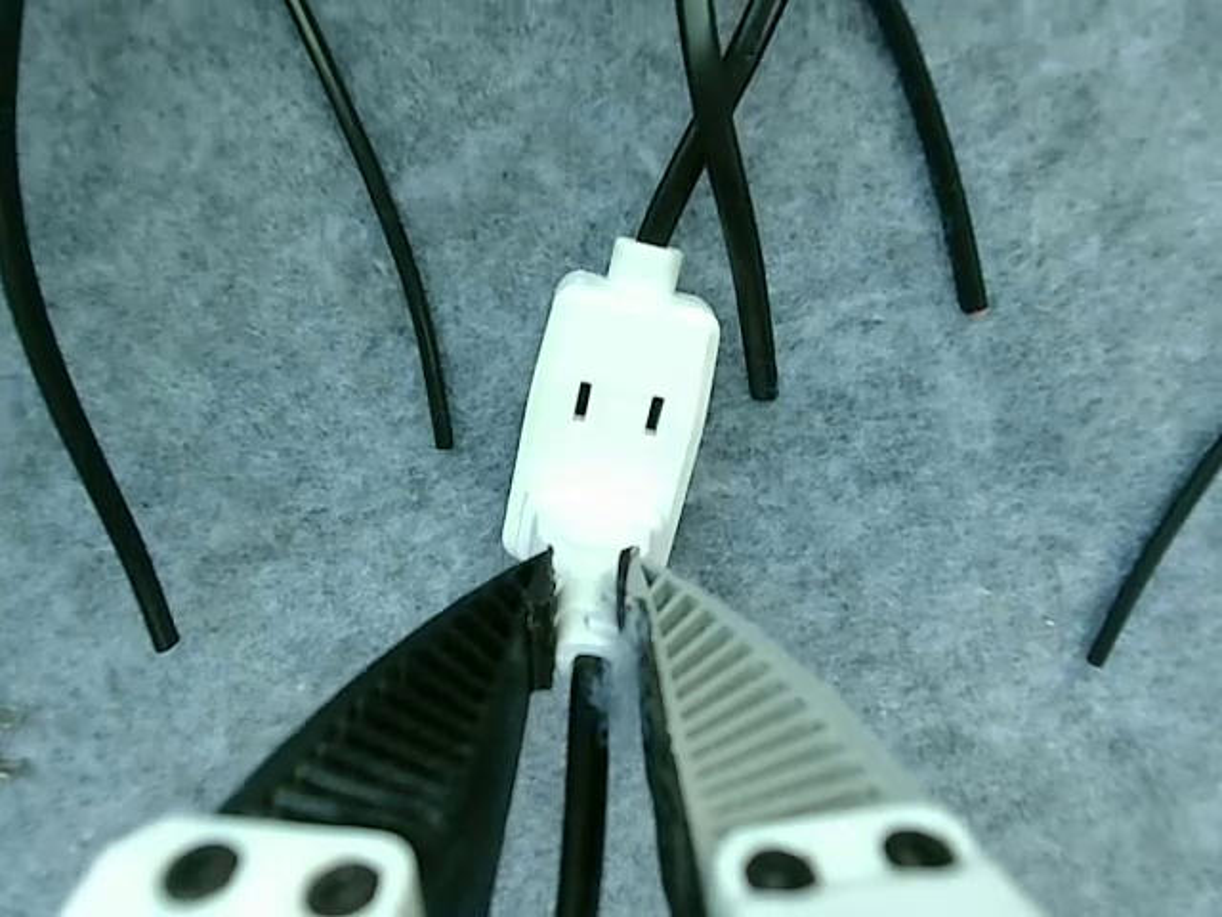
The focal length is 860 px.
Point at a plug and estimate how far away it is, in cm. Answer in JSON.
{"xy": [621, 386], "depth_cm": 13.7}
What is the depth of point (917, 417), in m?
0.16
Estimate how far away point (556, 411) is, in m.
0.14
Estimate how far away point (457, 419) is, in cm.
16.1
